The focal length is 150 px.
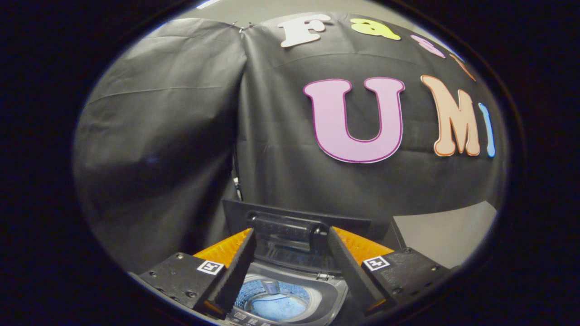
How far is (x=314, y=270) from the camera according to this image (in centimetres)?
27.1

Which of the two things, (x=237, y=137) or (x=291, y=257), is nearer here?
(x=291, y=257)

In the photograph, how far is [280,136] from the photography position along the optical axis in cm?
49.0

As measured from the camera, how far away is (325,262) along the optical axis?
0.269m

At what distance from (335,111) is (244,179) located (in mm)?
391

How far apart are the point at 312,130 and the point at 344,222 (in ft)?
1.087

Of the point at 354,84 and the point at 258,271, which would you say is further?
the point at 354,84

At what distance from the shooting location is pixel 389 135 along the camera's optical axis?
352 mm

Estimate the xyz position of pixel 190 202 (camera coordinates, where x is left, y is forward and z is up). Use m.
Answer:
(0.316, 0.359, -0.117)

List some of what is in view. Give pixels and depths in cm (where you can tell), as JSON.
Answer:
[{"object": "black booth wall", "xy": [172, 136], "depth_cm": 29.8}, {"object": "washing machine lid", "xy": [290, 222], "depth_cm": 27.3}, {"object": "pale table", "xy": [444, 235]}]

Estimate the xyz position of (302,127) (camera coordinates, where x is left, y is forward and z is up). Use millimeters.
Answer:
(-27, 464, 155)

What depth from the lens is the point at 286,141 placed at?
488mm

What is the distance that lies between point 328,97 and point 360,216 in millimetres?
450

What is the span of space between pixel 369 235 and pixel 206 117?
0.701 m

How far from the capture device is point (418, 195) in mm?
342

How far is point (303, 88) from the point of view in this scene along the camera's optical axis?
16.67 inches

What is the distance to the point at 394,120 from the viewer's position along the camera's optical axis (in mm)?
332

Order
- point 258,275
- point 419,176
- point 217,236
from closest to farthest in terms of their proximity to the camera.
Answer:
point 258,275 < point 419,176 < point 217,236
